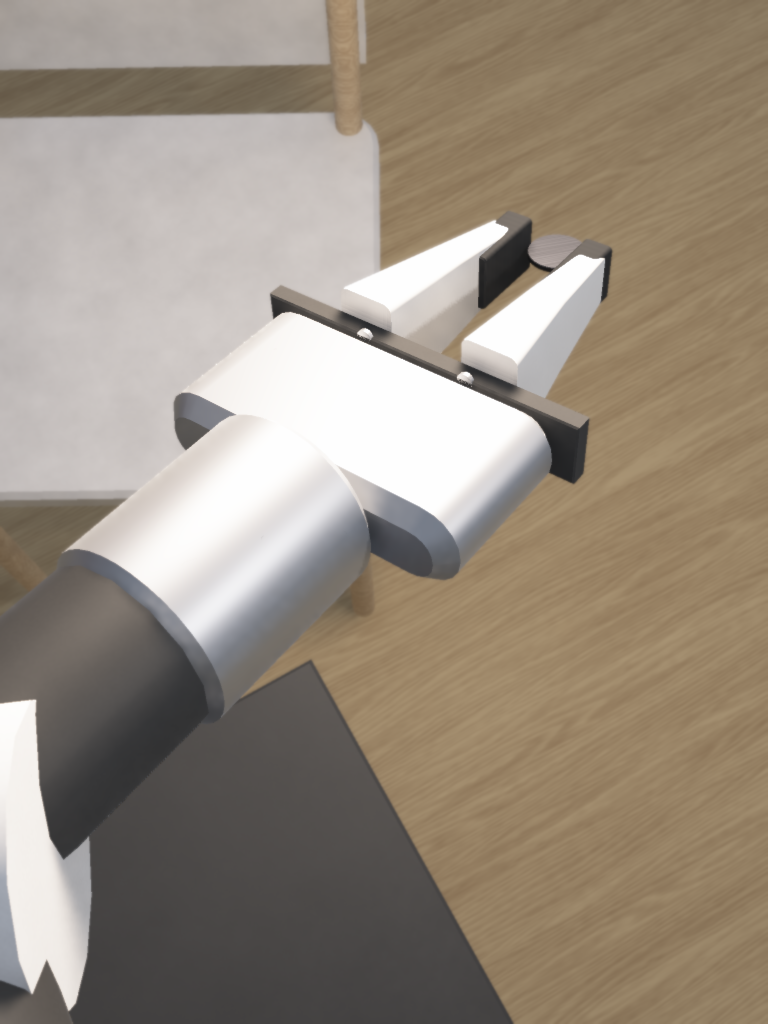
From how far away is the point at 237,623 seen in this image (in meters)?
0.273

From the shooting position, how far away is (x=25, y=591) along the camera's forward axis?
156.8 centimetres

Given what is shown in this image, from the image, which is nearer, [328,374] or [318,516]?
[318,516]

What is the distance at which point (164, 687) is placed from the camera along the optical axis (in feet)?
0.864

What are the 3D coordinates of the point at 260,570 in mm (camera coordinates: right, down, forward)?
(-28, 13, 278)

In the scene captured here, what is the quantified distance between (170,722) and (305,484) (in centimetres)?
6.3

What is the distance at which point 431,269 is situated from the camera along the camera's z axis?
35.8cm

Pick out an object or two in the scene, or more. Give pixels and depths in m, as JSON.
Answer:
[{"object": "coin", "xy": [551, 251], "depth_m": 0.386}]

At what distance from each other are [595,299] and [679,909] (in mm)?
1208

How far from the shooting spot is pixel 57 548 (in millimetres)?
1586

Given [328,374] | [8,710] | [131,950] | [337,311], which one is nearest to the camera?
[8,710]

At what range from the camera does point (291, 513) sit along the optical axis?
28.5 cm

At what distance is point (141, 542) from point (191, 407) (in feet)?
0.218

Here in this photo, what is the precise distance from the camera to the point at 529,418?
12.48 inches

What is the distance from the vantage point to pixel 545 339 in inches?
13.42

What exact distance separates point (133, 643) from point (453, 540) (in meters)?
0.081

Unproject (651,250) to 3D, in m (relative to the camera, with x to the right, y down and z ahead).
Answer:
(0.375, -0.366, 1.723)

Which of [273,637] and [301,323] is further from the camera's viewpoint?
[301,323]
